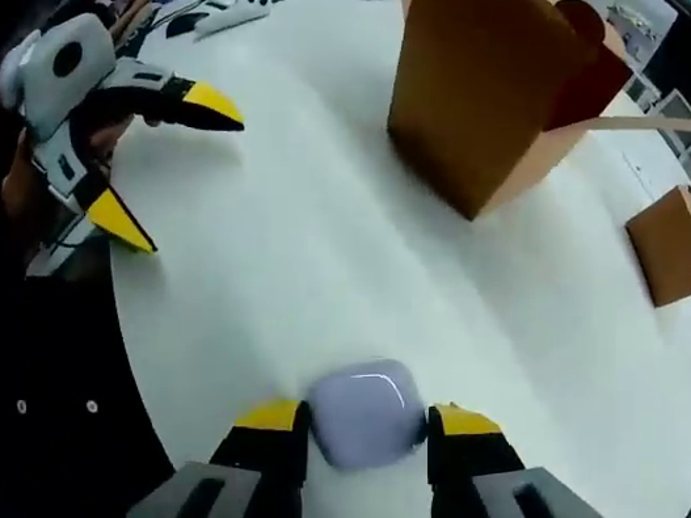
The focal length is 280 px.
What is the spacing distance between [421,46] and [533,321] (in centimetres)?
17.2

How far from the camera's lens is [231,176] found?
0.566 feet

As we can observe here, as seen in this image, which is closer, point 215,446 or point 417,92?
point 215,446

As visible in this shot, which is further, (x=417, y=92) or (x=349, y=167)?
(x=349, y=167)

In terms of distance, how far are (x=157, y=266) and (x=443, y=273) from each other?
0.175 metres

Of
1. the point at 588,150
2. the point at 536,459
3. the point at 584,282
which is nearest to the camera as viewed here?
the point at 536,459

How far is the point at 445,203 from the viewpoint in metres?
0.166

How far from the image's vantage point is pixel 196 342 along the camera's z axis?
0.431 ft

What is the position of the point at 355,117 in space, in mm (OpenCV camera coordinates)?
(6, -110, 195)

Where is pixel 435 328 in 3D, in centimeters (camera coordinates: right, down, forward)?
(4.7, 3.6, 13.6)

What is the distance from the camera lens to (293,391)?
123mm

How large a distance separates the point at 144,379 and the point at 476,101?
0.764ft

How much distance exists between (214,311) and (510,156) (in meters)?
0.170

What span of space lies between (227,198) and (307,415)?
13.6 cm

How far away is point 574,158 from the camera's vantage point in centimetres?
19.8

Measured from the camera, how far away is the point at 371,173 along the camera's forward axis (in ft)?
0.568

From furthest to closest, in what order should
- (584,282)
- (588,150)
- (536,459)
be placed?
(588,150), (584,282), (536,459)

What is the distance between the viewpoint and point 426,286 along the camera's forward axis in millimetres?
145

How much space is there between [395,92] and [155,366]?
22.3 cm

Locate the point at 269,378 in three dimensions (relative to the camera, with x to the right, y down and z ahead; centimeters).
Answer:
(-3.9, 5.9, 12.6)

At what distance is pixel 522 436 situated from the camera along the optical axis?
0.362 feet

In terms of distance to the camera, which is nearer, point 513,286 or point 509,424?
point 509,424

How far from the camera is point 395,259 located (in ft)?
0.495
